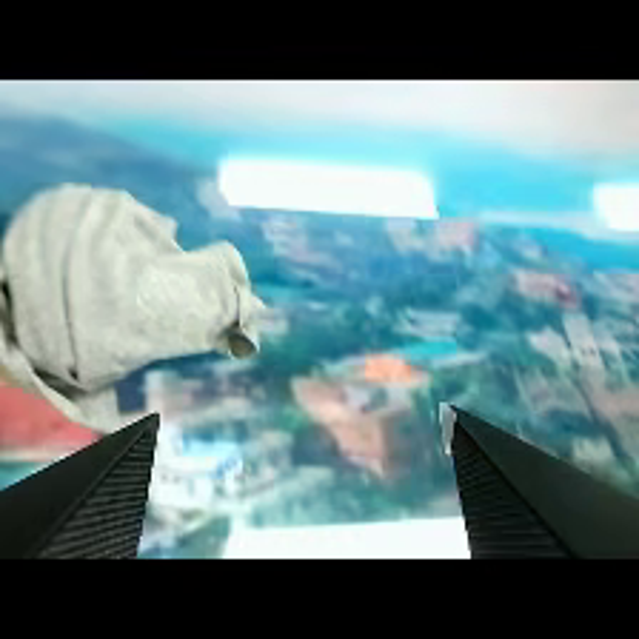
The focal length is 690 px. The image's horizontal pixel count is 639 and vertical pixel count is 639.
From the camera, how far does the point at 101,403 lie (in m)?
0.439

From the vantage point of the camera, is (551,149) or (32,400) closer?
(32,400)

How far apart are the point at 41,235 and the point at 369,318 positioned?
0.246 meters

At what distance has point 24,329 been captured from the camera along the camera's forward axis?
41.5 centimetres

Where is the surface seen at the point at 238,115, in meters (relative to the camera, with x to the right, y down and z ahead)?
(-0.056, -0.201, 0.641)

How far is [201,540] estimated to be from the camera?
414 millimetres

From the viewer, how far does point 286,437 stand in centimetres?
46.5

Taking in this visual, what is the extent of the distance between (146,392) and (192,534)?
0.336ft

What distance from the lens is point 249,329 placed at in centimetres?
48.1

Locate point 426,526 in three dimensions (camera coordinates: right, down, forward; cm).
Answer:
(8.4, 12.9, 44.9)

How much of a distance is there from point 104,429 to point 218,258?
144mm

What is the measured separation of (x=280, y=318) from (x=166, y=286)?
104 millimetres

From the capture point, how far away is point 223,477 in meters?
0.440

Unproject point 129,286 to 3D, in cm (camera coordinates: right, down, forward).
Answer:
(-10.7, -2.8, 43.5)

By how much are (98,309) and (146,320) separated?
3.0cm

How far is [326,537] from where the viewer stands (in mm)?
432

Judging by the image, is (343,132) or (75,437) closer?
(75,437)

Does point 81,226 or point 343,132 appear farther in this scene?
point 343,132

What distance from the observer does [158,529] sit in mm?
412

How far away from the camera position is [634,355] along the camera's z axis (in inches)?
22.66

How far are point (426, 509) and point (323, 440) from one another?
8.2 cm
